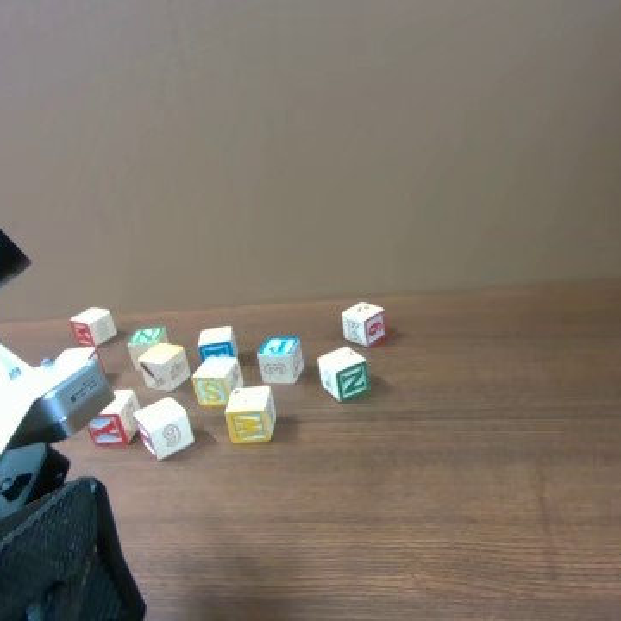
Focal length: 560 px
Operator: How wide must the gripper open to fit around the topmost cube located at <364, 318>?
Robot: The topmost cube located at <364, 318>: about 41 mm.
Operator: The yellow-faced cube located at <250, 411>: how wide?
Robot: About 35 mm.
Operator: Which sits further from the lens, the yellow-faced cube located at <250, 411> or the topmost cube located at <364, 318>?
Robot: My answer is the topmost cube.
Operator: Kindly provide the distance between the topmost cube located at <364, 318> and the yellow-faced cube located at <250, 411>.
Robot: Just about 158 mm.
